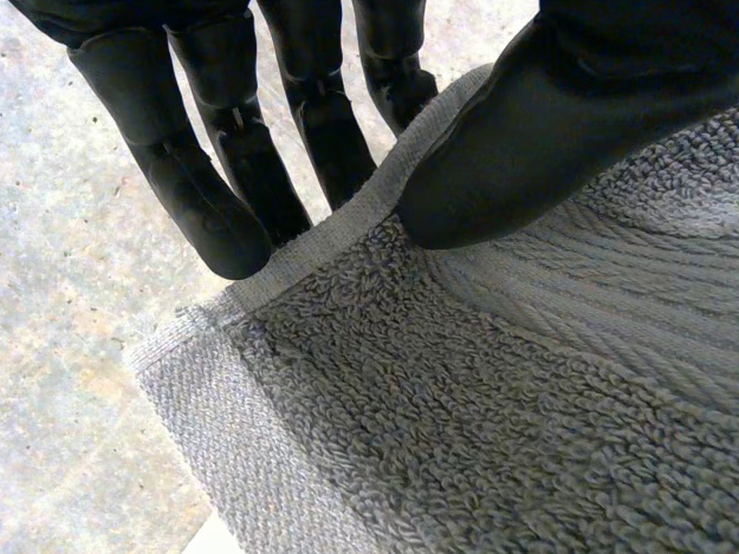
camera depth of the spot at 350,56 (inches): 20
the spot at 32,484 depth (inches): 15
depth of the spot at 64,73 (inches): 16
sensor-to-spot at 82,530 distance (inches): 16
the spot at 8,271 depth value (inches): 15
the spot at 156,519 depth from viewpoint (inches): 16
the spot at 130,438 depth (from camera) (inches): 16
